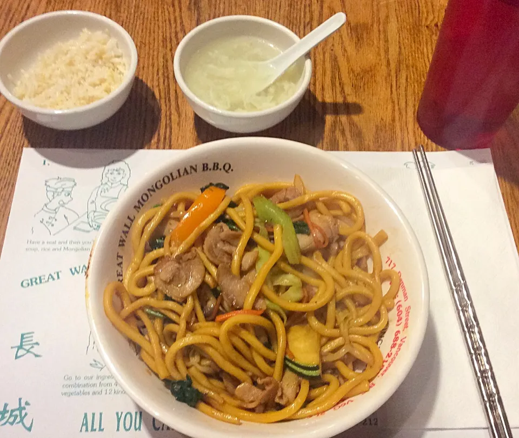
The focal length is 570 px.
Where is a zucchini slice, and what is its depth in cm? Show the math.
Location: (303, 351)
Edges: (299, 325), (307, 377)
Size in the image = √((307 − 299)² + (377 − 325)²) = 53 px
Real size ≈ 3.2 cm
Distance = focal length × real size / size in the image = 570 × 3.2 / 53 = 34.4 cm
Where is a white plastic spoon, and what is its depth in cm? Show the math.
Location: (294, 52)
Edges: (250, 90), (345, 14)
Size in the image = √((345 − 250)² + (90 − 14)²) = 122 px
Real size ≈ 9.8 cm
Distance = focal length × real size / size in the image = 570 × 9.8 / 122 = 45.8 cm
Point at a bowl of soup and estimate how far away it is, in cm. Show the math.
Location: (235, 74)
Edges: (175, 51), (303, 94)
Size in the image = √((303 − 175)² + (94 − 51)²) = 135 px
Real size ≈ 11.0 cm
Distance = focal length × real size / size in the image = 570 × 11.0 / 135 = 46.4 cm
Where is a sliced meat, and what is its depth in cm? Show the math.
Location: (179, 275)
Edges: (155, 285), (203, 264)
Size in the image = √((203 − 155)² + (285 − 264)²) = 52 px
Real size ≈ 3.3 cm
Distance = focal length × real size / size in the image = 570 × 3.3 / 52 = 36.2 cm
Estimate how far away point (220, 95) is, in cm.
46.0
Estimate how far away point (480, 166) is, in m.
0.448
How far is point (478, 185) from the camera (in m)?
0.441
